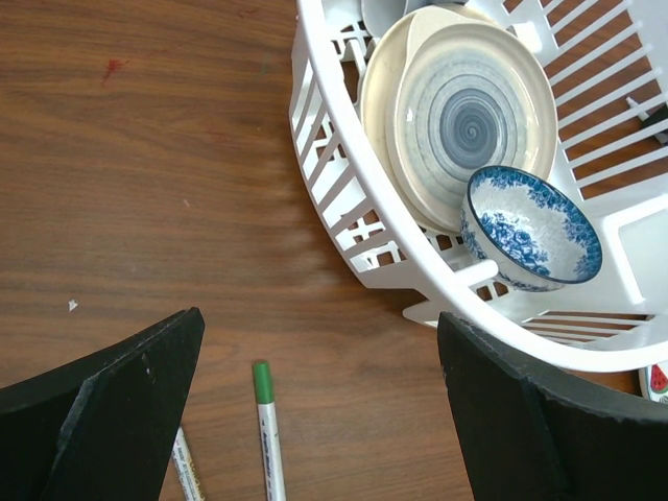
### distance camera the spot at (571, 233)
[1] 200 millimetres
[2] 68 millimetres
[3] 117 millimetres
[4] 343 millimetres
4

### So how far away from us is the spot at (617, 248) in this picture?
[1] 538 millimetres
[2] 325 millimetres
2

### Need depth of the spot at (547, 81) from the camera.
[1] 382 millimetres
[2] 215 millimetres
1

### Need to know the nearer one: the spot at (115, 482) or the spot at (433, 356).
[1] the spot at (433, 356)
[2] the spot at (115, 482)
2

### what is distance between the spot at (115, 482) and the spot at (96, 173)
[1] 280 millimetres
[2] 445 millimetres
1

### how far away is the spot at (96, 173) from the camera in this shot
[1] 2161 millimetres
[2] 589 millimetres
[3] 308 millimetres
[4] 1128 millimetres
3

